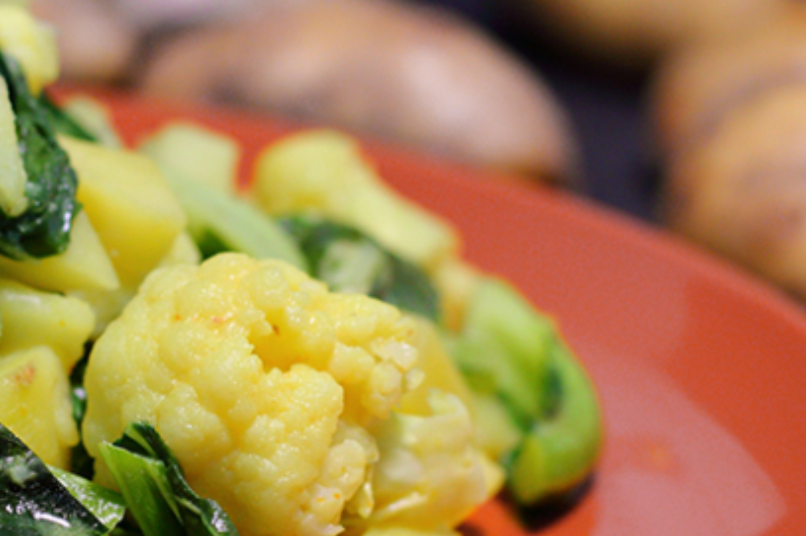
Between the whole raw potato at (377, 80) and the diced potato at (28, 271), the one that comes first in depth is the diced potato.
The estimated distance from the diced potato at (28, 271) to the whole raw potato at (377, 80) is 185 millimetres.
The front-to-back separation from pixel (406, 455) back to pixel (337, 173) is 65 millimetres.
